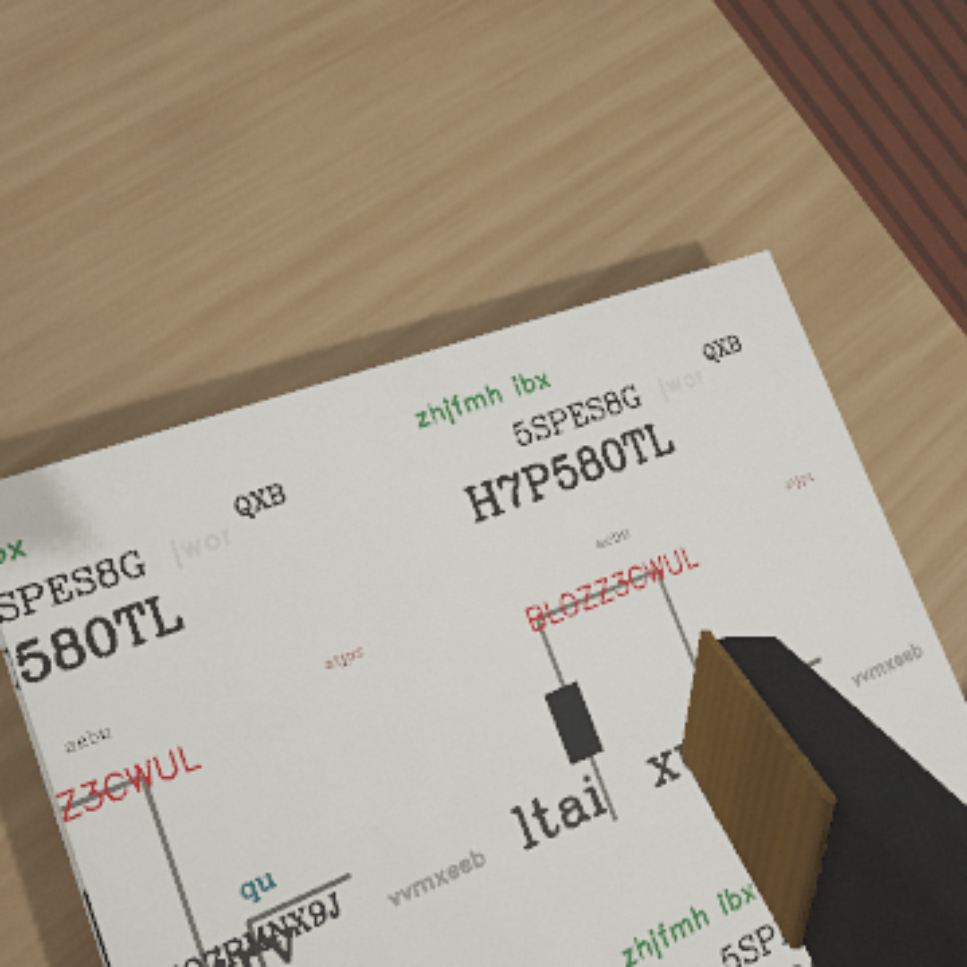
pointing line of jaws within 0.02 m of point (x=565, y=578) No.
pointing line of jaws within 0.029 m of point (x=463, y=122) No.
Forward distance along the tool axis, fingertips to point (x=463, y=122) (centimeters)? Approx. 13.1 cm.
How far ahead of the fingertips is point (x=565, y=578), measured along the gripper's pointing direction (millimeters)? Approx. 71 mm.
